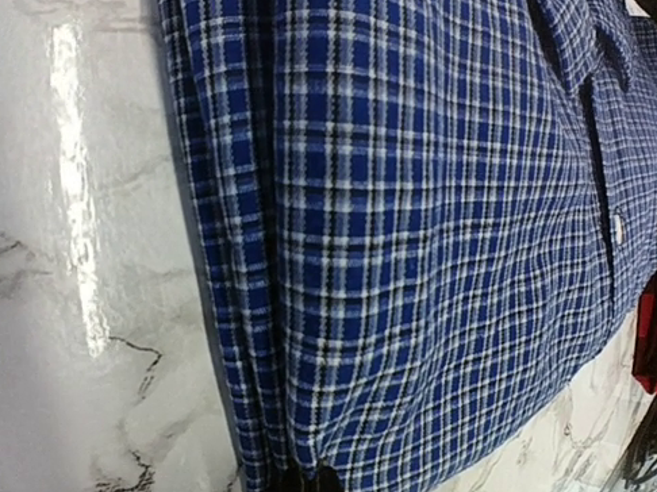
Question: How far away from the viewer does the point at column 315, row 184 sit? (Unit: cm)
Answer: about 8.2 centimeters

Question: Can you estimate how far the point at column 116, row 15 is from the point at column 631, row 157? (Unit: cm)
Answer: about 22.5 centimeters

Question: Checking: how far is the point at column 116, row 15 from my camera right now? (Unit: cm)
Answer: about 7.9 centimeters

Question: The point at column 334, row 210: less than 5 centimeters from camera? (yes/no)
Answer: no

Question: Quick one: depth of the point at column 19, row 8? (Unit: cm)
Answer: about 6.6 centimeters

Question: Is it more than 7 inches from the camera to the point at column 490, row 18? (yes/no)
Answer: no

